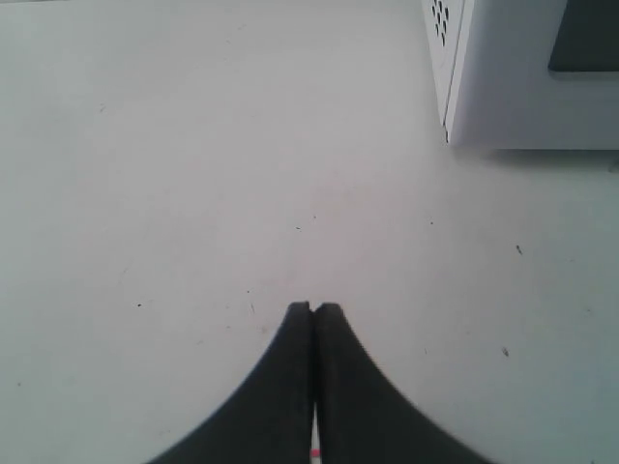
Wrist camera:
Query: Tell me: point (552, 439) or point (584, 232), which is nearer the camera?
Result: point (552, 439)
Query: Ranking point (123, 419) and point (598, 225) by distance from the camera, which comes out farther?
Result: point (598, 225)
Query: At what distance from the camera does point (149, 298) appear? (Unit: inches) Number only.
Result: 11.7
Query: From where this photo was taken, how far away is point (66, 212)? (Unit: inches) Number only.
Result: 14.2
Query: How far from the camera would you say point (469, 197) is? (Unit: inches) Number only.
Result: 13.5
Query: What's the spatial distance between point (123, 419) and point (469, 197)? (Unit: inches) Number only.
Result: 10.2
